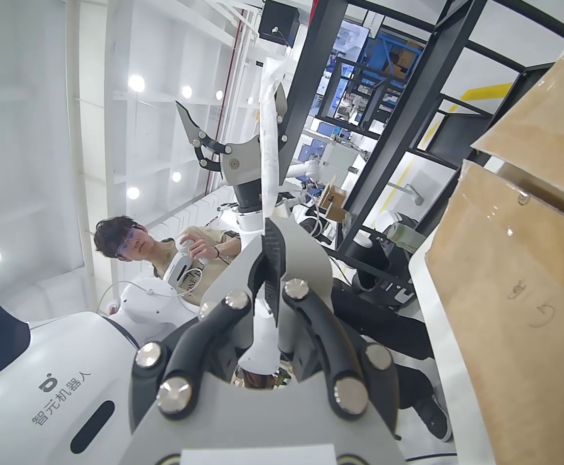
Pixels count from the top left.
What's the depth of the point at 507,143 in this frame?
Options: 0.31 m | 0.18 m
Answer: 0.18 m
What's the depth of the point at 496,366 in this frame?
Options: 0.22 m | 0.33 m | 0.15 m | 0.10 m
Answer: 0.15 m
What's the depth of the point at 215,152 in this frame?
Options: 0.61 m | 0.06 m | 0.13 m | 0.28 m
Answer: 0.28 m
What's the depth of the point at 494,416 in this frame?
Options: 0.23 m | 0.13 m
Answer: 0.13 m
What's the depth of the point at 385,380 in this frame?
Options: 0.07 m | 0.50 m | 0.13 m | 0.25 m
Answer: 0.07 m
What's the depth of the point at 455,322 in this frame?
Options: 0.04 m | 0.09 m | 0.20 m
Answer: 0.20 m
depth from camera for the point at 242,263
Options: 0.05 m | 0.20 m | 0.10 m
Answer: 0.10 m
